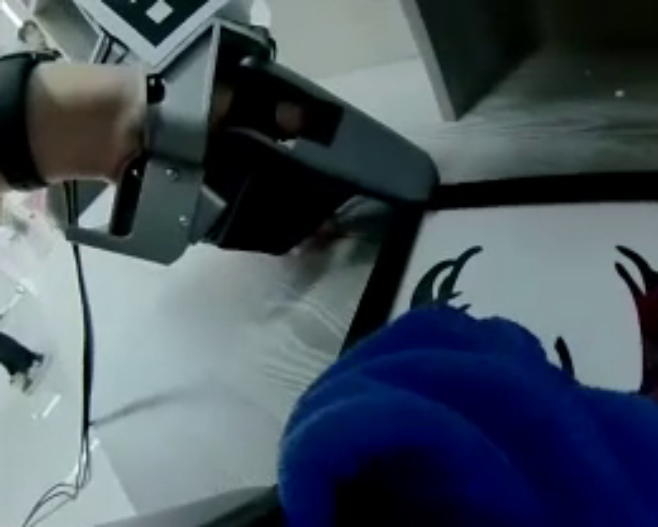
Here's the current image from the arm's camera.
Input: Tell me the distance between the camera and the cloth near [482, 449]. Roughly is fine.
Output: 9cm
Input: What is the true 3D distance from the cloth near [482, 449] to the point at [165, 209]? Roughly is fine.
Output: 16cm
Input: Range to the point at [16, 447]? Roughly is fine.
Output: 172cm
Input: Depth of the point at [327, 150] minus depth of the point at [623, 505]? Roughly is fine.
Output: 9cm
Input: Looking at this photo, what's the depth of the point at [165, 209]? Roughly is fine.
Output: 17cm
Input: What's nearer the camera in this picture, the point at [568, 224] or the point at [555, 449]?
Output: The point at [555, 449]
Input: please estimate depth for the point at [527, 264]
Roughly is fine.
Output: 15cm
